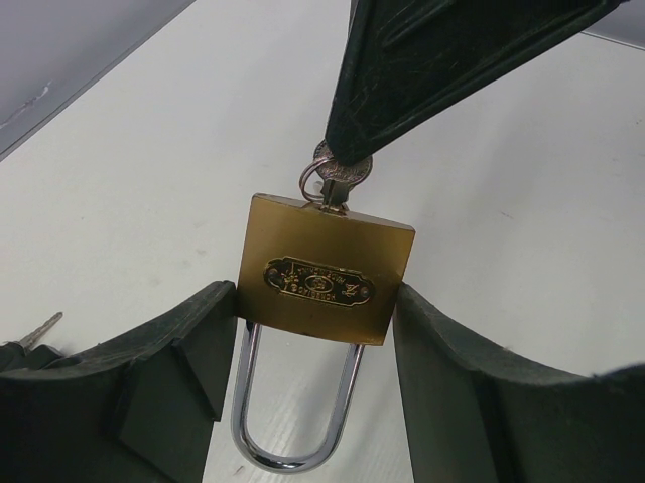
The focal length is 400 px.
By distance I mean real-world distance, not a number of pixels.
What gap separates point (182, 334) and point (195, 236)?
0.286 m

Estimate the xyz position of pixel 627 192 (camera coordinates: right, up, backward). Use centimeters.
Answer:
(28.7, 5.0, -37.2)

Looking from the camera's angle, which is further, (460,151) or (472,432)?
(460,151)

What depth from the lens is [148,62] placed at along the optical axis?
48.4cm

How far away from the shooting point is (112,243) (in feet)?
1.203

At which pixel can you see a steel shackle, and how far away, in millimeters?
[292, 413], 293 millimeters

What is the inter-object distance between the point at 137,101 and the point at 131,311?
0.849ft

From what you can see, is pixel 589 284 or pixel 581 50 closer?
pixel 589 284

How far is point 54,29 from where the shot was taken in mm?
449

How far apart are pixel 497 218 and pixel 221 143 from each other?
11.32 inches

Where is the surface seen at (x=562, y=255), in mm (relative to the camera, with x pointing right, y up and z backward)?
(208, -9, -344)

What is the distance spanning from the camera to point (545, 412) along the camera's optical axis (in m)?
0.047

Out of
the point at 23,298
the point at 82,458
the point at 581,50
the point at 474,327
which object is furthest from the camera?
the point at 581,50

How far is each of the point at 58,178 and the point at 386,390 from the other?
0.385 m

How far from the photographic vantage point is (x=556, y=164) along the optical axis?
0.390 m

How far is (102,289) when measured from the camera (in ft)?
1.132

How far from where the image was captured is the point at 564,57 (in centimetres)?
46.2

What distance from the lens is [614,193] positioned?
1.221 feet

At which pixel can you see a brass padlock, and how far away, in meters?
[325, 282], 0.131 meters

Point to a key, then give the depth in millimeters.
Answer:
(340, 173), 131 millimeters
